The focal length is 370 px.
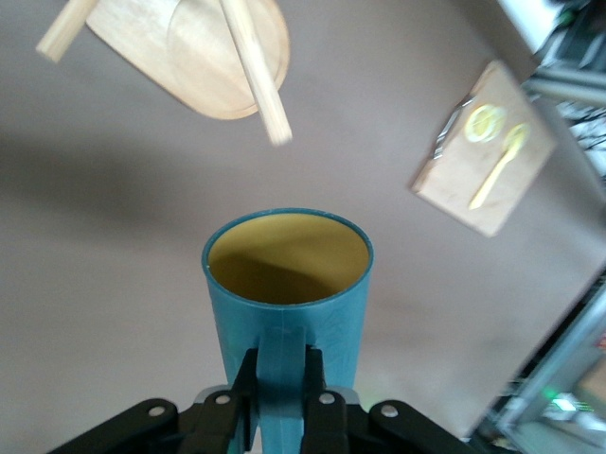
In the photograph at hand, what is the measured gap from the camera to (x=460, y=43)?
0.53 meters

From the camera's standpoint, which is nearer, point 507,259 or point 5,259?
point 5,259

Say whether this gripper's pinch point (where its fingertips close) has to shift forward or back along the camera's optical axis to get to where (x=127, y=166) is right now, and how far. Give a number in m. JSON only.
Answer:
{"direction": "forward", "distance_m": 0.220}

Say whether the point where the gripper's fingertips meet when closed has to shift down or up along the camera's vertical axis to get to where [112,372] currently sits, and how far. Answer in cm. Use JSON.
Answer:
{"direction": "down", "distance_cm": 13.2}

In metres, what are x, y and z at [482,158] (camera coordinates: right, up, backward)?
(0.316, 0.130, -0.653)

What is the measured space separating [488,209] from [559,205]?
35.1 centimetres

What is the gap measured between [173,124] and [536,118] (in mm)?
653

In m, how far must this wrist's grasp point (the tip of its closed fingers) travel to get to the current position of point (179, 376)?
0.47

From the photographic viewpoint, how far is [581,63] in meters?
0.59

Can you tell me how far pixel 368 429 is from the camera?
0.11 m

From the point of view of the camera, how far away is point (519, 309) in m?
1.18

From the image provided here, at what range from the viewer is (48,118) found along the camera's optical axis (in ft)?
1.08

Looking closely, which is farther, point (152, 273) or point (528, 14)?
point (528, 14)

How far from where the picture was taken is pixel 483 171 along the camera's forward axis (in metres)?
0.67

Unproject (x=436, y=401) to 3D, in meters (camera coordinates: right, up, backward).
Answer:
(0.432, -0.567, -1.210)

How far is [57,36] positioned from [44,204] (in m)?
0.23

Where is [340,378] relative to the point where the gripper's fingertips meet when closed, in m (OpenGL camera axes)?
(0.027, -0.008, -0.010)

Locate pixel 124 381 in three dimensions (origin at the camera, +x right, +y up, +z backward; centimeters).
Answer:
(-25.8, -21.5, -51.8)

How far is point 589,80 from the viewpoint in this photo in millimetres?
552

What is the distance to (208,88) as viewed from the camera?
14.93 inches

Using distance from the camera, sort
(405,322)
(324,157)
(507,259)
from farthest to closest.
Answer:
(507,259), (405,322), (324,157)

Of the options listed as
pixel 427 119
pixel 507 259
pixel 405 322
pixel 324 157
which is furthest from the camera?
pixel 507 259

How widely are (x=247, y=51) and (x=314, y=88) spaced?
249mm

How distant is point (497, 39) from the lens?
1.837 feet

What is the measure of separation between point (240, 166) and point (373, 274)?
35.5 cm

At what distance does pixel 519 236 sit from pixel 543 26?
0.50 metres

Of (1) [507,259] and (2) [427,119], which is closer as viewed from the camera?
(2) [427,119]
